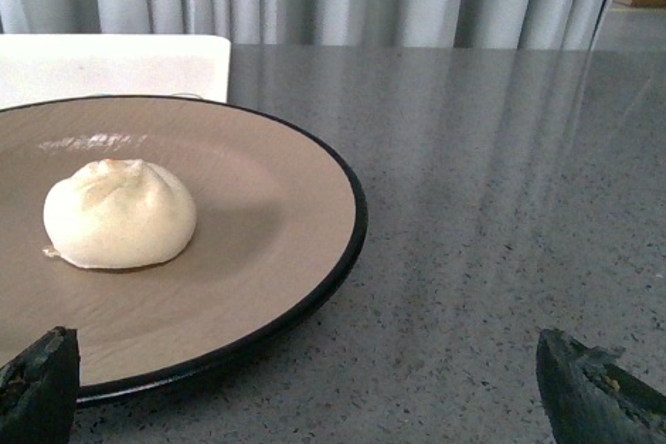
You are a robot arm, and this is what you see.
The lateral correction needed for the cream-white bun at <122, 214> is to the left.
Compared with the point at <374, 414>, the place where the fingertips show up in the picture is higher.
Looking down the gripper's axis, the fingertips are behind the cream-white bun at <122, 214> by 10 cm.
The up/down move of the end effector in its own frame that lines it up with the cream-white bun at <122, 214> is 3 cm down.
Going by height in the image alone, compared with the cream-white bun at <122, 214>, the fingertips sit lower.
